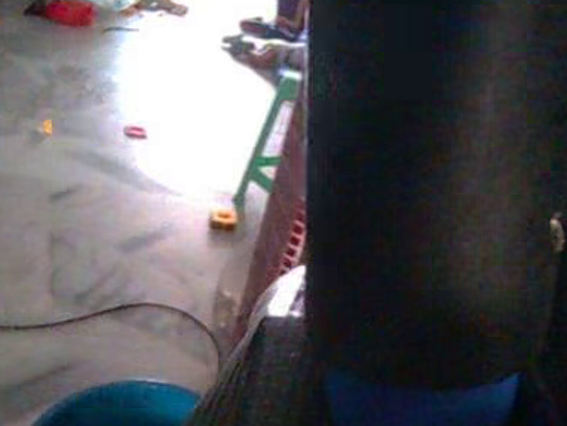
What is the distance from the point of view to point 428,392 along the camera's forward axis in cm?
5.7

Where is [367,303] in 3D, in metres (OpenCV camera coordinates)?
(0.008, 0.009, 0.058)

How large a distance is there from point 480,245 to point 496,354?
0.037ft

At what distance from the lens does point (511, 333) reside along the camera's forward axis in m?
0.06

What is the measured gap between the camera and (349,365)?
5.9 cm

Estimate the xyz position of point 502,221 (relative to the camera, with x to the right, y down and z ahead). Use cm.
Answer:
(2.1, 0.1, 5.6)

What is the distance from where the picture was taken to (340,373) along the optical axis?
0.06m

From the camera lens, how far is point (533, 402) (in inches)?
2.36

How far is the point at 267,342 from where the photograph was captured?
0.07 m

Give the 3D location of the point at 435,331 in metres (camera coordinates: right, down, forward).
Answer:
(0.015, 0.012, 0.057)

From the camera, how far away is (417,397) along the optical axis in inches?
2.26

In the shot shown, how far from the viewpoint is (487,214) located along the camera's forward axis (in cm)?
5.6

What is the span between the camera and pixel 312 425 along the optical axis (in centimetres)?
5.9
